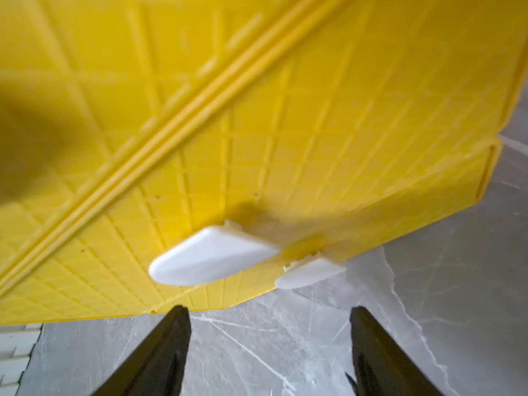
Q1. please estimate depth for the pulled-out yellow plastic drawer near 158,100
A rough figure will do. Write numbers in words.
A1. four centimetres

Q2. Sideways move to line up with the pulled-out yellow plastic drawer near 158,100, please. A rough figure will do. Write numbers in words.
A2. left two centimetres

